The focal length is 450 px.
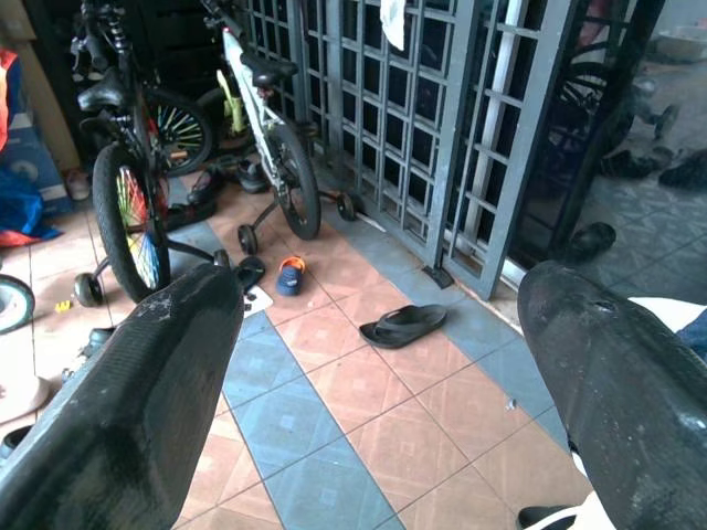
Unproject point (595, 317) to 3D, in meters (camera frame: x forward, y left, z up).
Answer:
(0.075, -0.040, -0.009)

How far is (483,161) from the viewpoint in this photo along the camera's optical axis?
1219 mm

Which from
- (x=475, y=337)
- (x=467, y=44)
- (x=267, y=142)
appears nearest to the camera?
(x=467, y=44)

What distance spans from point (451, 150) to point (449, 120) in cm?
8.1

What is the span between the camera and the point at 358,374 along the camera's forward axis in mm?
1165

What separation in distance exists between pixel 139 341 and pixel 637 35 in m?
1.142

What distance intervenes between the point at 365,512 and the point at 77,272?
3.987 ft

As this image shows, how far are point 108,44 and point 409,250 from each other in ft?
3.736

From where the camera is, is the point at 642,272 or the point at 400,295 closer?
the point at 642,272

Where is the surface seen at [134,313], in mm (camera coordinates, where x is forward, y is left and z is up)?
(73, 36, -8)

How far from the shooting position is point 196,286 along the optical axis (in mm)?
82

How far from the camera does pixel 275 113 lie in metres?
1.564

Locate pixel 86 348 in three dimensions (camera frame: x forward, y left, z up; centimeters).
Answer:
(117.5, 71.0, -22.2)

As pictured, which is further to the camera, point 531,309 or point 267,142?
point 267,142

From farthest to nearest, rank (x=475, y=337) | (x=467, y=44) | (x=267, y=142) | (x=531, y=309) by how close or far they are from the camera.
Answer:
(x=267, y=142) → (x=475, y=337) → (x=467, y=44) → (x=531, y=309)

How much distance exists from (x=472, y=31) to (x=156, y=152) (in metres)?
0.979

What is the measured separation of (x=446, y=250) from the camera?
1.464m

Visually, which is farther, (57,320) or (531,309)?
(57,320)

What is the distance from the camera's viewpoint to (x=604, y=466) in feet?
0.241

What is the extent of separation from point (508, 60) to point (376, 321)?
2.450 ft

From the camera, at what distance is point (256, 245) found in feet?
5.094

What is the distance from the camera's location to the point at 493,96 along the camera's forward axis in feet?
3.591

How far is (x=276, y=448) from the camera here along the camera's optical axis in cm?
101.2
